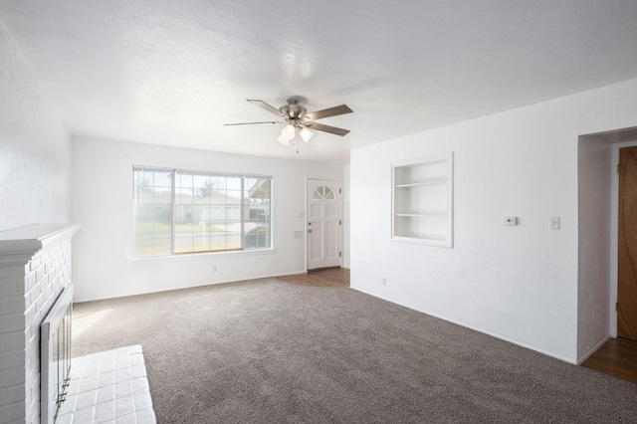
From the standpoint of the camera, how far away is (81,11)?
1.61 m

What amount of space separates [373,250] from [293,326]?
1876mm

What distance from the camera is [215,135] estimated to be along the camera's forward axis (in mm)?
4254

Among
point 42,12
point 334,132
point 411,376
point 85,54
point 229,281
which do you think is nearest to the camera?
point 42,12

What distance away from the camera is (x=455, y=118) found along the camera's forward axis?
3496mm

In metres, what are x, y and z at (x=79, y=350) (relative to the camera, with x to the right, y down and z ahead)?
(-2.35, 1.36, 2.96)

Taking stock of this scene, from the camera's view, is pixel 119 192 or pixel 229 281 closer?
pixel 119 192

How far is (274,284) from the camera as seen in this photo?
551cm

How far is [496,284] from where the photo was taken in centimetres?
329

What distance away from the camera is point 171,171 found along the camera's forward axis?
510 centimetres

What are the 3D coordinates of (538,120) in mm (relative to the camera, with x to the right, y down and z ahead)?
(2150, -888, 2947)

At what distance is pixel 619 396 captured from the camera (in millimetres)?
2254

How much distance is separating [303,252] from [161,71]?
4.74m

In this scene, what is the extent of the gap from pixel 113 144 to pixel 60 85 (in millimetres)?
2258

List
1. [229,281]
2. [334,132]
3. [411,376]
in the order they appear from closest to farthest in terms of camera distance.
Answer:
[411,376] → [334,132] → [229,281]

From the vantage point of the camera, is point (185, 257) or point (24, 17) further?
point (185, 257)

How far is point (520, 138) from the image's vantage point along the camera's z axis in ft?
10.1

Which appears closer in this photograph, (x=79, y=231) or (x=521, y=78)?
(x=521, y=78)

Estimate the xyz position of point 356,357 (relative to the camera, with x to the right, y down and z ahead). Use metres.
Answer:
(0.36, 1.36, 2.81)

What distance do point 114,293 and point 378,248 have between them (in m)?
4.12

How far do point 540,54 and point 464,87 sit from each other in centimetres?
60

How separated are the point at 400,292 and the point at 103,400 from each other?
351 centimetres

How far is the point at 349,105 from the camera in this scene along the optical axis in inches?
119
